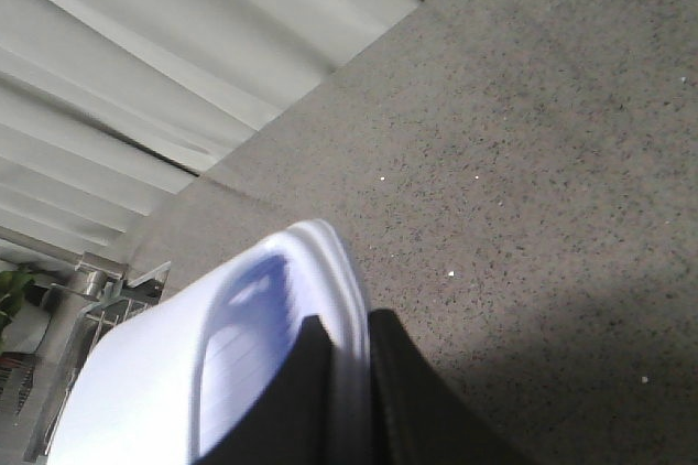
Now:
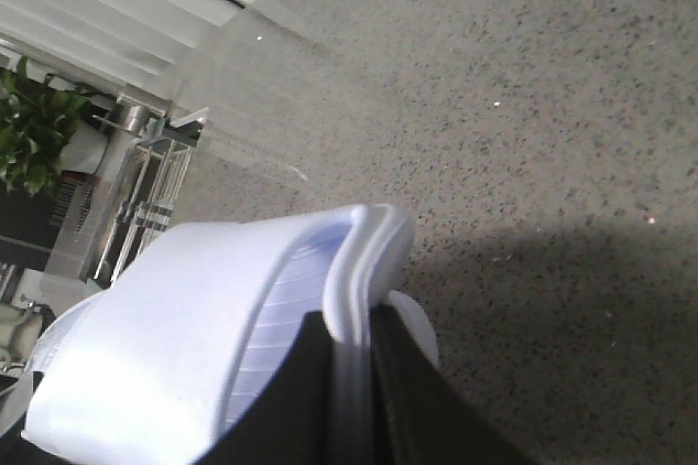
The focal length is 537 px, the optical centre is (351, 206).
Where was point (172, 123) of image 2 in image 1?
[129, 284]
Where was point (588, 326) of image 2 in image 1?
[503, 329]
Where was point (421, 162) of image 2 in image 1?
[373, 257]
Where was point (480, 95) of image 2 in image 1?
[408, 204]
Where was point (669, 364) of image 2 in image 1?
[552, 334]
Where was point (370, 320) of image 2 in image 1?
on the gripper
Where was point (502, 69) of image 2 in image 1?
[420, 185]
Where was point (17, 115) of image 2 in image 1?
out of view
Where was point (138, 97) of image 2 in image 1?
[95, 263]
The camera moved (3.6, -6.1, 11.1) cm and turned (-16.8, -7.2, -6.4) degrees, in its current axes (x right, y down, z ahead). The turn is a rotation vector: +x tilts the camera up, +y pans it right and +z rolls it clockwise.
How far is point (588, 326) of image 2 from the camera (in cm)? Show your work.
Match in image 1: (503, 329)
Lens distortion: small
With the camera's turn undone = (503, 329) rotated by (16.8, 7.2, 6.4) degrees = (567, 191)
Parallax in y = 191 - 326 = -135 px
Pixels from centre = 191 - 206 = -15 px
Depth = (focal length · move down - pixels from centre · move ahead) / parallax = (537 · (-6.1) - (-15) · 11.1) / (-135) = (-3275.7 - (-166.5)) / (-135) = -3109.2 / (-135) = 23.0 cm
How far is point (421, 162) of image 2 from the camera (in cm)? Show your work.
Match in image 1: (373, 257)
Lens distortion: small
With the camera's turn undone = (373, 257) rotated by (16.8, 7.2, 6.4) degrees = (445, 104)
Parallax in y = 104 - 162 = -58 px
Pixels from centre = 104 - 206 = -102 px
Depth = (focal length · move down - pixels from centre · move ahead) / parallax = (537 · (-6.1) - (-102) · 11.1) / (-58) = (-3275.7 - (-1132.2)) / (-58) = -2143.5 / (-58) = 37.0 cm
